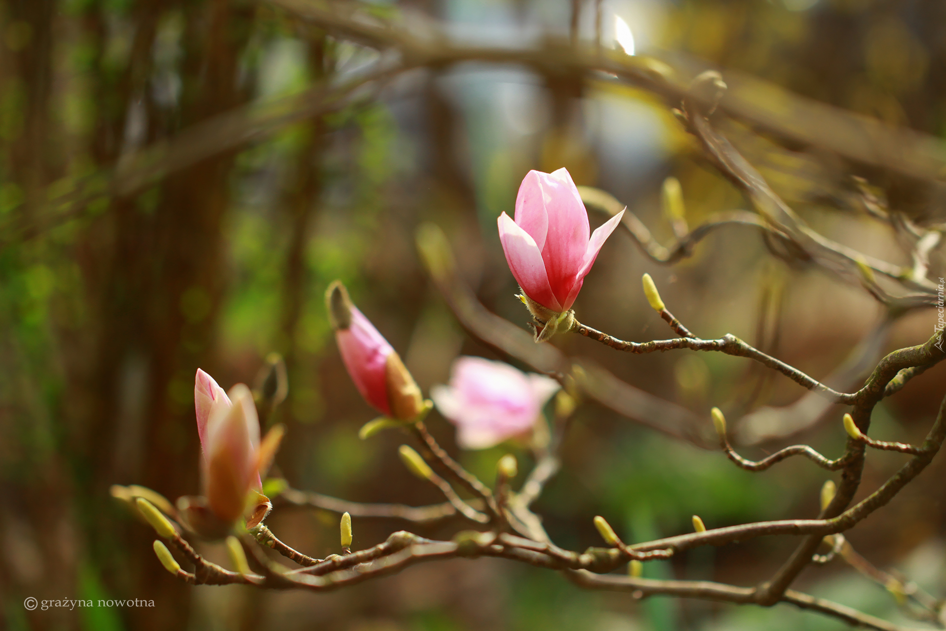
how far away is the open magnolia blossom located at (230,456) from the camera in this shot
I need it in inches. 12.2 in.
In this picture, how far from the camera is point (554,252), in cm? 37.9 cm.
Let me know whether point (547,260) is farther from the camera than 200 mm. Yes.
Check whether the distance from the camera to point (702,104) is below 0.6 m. Yes.
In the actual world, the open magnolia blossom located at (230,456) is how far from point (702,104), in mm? 358 mm.
